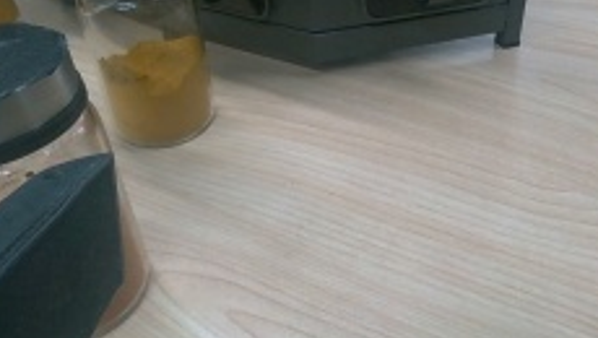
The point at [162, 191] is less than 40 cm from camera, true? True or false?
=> True
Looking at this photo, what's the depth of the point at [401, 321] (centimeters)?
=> The point at [401, 321] sits about 21.0 cm away.
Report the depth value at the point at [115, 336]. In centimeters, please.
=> I'd say 21.6 cm.
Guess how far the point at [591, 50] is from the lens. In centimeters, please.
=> The depth is 35.8 cm.
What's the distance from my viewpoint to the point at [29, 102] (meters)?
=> Roughly 0.170 m from the viewpoint.
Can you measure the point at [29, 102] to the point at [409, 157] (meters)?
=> Roughly 0.177 m.
